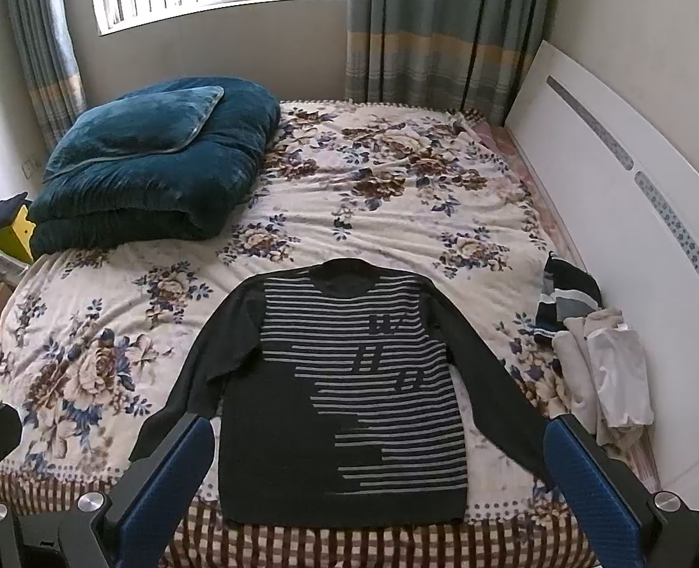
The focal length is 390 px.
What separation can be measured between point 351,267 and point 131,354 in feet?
1.88

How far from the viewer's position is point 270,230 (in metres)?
1.07

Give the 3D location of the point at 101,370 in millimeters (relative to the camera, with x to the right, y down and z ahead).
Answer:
(-584, 192, 786)

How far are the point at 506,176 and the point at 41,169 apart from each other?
254.4 centimetres

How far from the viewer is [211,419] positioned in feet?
2.35

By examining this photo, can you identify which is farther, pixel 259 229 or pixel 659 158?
pixel 259 229

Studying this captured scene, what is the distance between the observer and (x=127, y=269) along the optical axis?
989mm

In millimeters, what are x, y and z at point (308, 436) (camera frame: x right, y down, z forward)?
(-79, 281, 696)

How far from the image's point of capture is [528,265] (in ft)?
3.17

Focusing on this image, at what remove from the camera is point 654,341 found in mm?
699

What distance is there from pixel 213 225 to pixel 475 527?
3.034 feet

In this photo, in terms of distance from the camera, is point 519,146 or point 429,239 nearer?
point 429,239

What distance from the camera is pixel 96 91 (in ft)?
5.66

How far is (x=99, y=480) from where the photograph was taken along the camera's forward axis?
61.1cm

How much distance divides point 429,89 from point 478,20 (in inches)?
15.91

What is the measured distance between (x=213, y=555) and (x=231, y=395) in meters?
0.32

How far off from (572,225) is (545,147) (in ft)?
1.20

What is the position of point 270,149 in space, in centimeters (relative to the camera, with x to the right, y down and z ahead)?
(-27.6, -46.8, 131.3)

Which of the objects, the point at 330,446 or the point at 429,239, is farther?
the point at 429,239

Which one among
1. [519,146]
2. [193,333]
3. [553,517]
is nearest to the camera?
[553,517]

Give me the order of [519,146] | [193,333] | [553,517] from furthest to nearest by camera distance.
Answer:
[519,146]
[193,333]
[553,517]

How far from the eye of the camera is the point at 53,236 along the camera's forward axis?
103.6 centimetres

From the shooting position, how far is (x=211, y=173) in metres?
0.98
